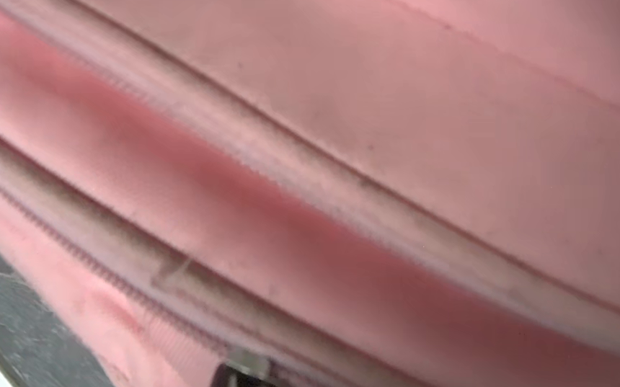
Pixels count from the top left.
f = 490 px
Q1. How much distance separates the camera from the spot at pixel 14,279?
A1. 9.3 inches

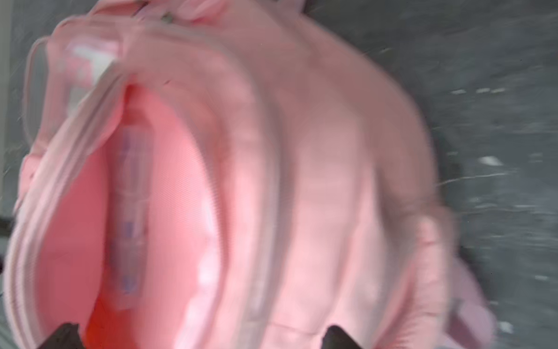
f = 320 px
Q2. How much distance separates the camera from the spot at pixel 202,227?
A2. 6.3 inches

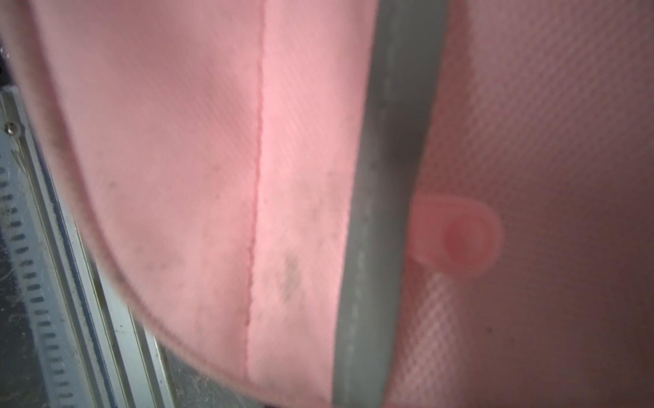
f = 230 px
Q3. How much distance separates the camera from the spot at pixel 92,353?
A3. 8.0 inches

